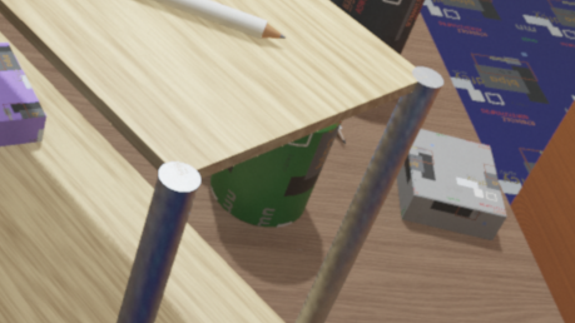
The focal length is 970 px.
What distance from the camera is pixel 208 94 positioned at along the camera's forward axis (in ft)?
1.354

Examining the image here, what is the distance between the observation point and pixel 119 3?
1.463 ft

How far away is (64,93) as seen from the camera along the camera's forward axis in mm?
725

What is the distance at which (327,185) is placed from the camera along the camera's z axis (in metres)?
0.735

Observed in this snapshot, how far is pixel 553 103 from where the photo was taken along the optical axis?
250.8 centimetres

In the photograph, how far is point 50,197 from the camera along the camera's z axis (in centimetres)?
63.0

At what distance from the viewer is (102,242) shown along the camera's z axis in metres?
0.614

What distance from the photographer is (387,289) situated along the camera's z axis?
2.196ft

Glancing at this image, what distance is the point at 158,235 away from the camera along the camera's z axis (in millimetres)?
377
